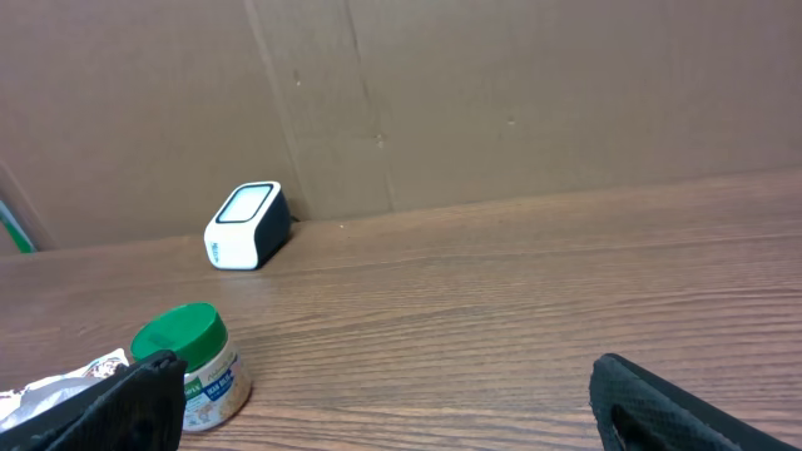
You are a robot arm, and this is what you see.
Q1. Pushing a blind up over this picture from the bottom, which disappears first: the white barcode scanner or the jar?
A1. the jar

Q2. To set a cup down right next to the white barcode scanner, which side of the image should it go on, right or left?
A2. left

